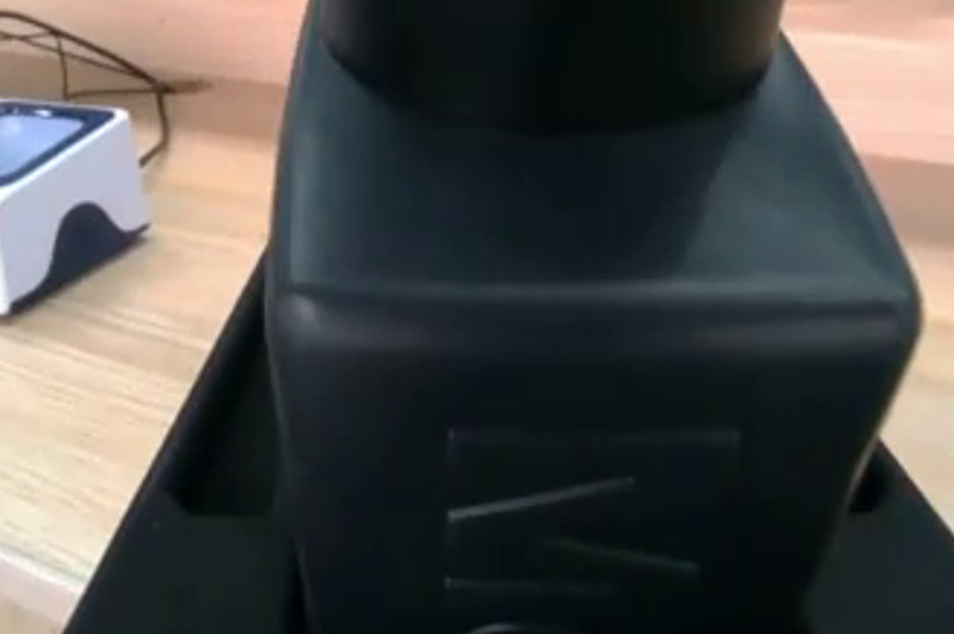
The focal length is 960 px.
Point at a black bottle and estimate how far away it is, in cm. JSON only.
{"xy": [594, 309], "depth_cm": 5.5}
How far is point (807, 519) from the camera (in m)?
0.063
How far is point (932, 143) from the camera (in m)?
0.503
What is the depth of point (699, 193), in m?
0.061
